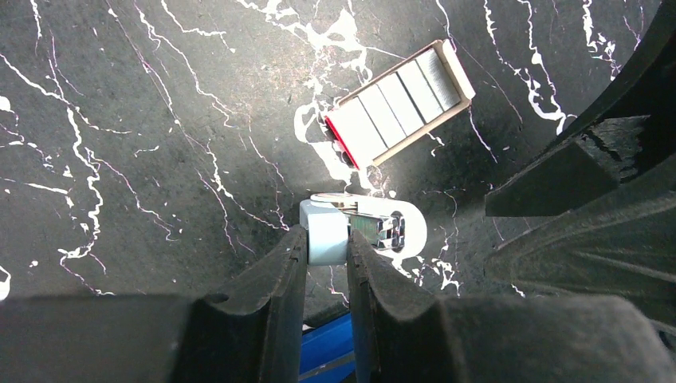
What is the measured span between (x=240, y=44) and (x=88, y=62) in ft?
0.247

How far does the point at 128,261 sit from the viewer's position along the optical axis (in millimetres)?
188

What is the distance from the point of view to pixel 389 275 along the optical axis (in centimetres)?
9.3

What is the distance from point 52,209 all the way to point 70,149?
0.109 feet

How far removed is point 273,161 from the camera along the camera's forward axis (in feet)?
0.635

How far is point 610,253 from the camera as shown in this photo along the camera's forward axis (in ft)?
0.396

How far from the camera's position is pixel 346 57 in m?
0.191

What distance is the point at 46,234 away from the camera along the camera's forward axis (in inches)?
7.04

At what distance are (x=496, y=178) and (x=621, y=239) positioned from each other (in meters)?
0.107

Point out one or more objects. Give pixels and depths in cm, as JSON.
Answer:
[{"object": "long blue stapler", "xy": [323, 351], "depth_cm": 20.6}]

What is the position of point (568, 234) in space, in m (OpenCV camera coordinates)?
(0.085, 0.014, 0.122)

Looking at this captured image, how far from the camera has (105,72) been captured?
6.76 inches

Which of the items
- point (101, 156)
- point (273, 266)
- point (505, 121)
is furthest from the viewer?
point (505, 121)

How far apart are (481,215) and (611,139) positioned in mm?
89

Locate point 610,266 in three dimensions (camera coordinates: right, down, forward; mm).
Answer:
(101, 26, 123)

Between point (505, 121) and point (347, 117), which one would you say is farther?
point (505, 121)

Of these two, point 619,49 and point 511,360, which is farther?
point 619,49

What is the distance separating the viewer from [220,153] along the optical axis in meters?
0.188
